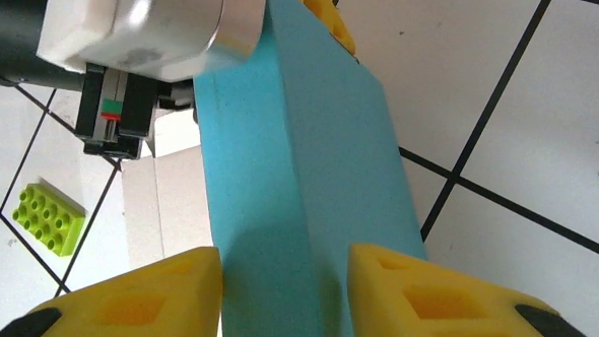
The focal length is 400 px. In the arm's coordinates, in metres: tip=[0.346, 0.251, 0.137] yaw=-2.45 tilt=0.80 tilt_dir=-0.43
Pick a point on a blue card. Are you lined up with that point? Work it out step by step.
Blue card: at (294, 196)
Where the gripper would land if lowered straight down: (282, 266)
Offset right in the picture ≈ 0.009 m
Offset up in the picture ≈ 0.015 m
Picture right, in the arm's axes = (cos(yaw), sin(yaw)) = (cos(-2.45), sin(-2.45)) = (-0.770, -0.638)
Picture up, in the arm's axes = (-sin(yaw), cos(yaw)) = (0.638, -0.770)
Move = offset right · picture right + offset up · picture up = 0.009 · (-0.770, -0.638) + 0.015 · (0.638, -0.770) = (0.003, -0.017) m
Target = tip + move = (0.346, 0.251) + (0.003, -0.017) = (0.349, 0.234) m
Distance to move = √(0.003² + (-0.017)²) = 0.017 m
Lined up (within 0.02 m)? 0.017 < 0.02, so yes
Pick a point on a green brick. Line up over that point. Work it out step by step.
Green brick: at (52, 219)
Where the gripper would land if lowered straight down: (282, 266)
Offset right in the picture ≈ -0.240 m
Offset up in the picture ≈ 0.012 m
Picture right, in the arm's axes = (cos(yaw), sin(yaw)) = (cos(-2.45), sin(-2.45)) = (-0.770, -0.638)
Picture up, in the arm's axes = (-sin(yaw), cos(yaw)) = (0.638, -0.770)
Move = offset right · picture right + offset up · picture up = -0.240 · (-0.770, -0.638) + 0.012 · (0.638, -0.770) = (0.192, 0.144) m
Target = tip + move = (0.346, 0.251) + (0.192, 0.144) = (0.538, 0.395) m
Distance to move = √(0.192² + 0.144²) = 0.240 m
Lined up before the move (within 0.02 m)? 0.240 ≥ 0.02, so no
